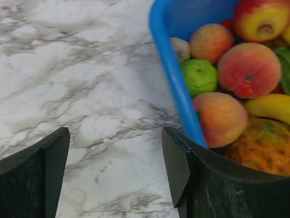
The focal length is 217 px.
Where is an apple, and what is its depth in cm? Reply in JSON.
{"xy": [265, 10], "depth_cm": 26.2}
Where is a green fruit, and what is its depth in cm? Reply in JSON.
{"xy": [199, 75], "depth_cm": 30.5}
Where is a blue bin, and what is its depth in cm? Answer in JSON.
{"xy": [167, 58], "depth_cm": 24.9}
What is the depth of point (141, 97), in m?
0.37
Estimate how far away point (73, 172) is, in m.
0.35
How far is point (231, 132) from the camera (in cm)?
26.6
